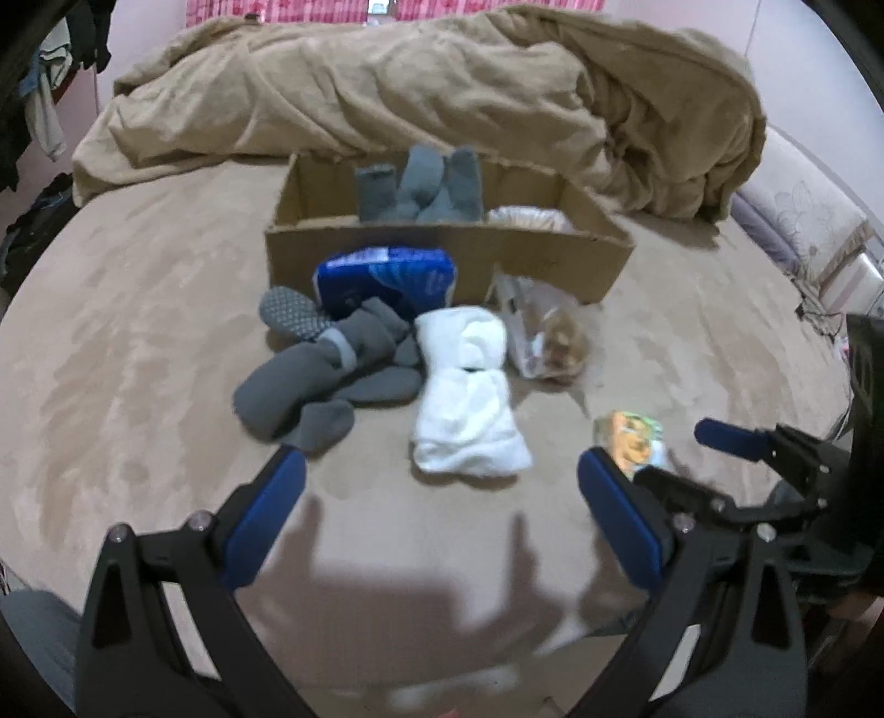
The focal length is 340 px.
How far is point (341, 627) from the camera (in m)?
0.115
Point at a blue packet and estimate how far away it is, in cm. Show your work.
Location: (412, 280)
Opposite edges: (313, 281), (454, 285)
Size in pixels = sqrt((454 - 313)**2 + (285 - 281)**2) = 141 px
True size ~ 7.5 cm
Depth = focal length * true size / size in pixels = 340 * 7.5 / 141 = 18.1 cm
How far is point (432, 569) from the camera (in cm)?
14.0
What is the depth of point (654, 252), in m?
0.381
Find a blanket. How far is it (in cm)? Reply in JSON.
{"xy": [652, 118], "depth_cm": 33.3}
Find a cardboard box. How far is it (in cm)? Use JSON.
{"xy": [587, 250], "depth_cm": 20.7}
